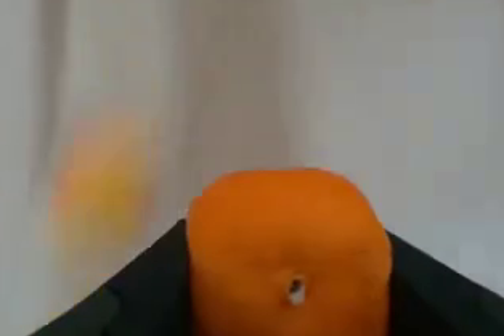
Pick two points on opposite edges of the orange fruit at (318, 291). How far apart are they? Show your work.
Actual span ≈ 3.0 cm
Opposite edges: (193, 300), (386, 287)
Apparent span = √((386 - 193)² + (300 - 287)²) = 193 px
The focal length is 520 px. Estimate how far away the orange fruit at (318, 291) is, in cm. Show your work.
Depth = focal length · actual span / apparent span = 520 · 3.0 / 193 = 8.1 cm
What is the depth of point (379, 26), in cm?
19.1
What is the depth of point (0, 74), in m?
0.199
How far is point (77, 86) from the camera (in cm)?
19.4
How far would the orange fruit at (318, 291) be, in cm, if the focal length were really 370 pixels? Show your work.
Depth = focal length · actual span / apparent span = 370 · 3.0 / 193 = 5.8 cm
